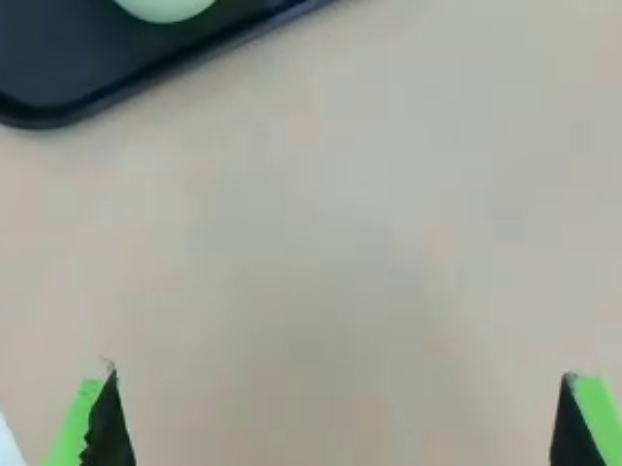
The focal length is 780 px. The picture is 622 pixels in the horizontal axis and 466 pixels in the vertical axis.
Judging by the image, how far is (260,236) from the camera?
1.216 ft

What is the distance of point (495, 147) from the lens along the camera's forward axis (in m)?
0.369

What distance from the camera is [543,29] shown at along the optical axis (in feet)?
1.214

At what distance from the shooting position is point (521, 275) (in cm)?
36.8

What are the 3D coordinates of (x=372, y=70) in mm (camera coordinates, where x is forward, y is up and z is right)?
(371, 78, 30)

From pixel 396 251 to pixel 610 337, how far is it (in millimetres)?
115

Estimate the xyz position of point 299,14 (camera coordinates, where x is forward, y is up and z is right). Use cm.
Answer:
(36.3, 10.4, -0.6)

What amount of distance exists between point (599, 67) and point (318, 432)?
0.743 ft

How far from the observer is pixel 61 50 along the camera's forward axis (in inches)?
14.62

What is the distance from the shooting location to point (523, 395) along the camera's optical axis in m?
0.366

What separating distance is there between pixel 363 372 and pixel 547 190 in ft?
0.407

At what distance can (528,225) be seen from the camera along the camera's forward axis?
0.368 metres

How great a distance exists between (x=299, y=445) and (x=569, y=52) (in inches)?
9.20

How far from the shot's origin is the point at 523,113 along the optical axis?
36.9 cm

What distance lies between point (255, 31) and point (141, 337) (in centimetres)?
15.7

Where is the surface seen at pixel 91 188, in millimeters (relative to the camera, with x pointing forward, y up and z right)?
(373, 21, -107)

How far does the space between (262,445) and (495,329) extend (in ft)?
0.409

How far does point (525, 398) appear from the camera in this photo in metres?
0.366
